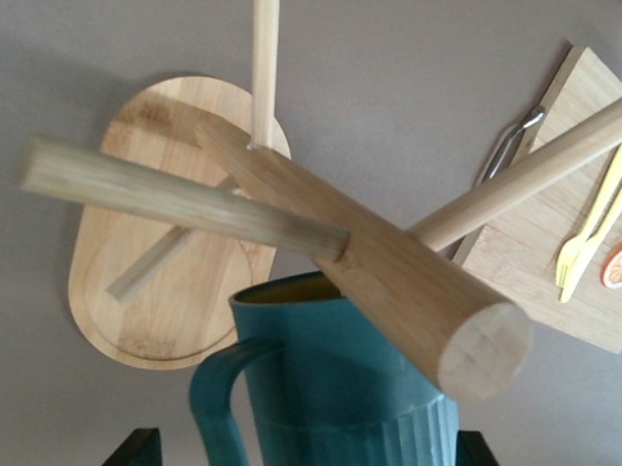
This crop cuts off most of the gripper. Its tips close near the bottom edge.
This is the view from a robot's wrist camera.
Input: Work out how far left or right the mug seen at (356, 431) is from the claw. [mm] Count right as positive.
Output: +16
Input: how much do we translate the arm in the plane at right angles to the fingers to target the wooden cutting board seen at (510, 253)
[mm] Count right and up as positive.
Output: +177, +51
Input: What's the forward offset of the wooden cutting board seen at (510, 253) from the fingertips along the tool axis (mm)?
Output: 328
Input: How far up or down in the gripper frame must the TCP shift to be aligned with the mug seen at (356, 431) (mm)? Positive means up.
Output: +14
Input: Please report the distance between the lens and the mug seen at (356, 431). [mm]
Output: 152
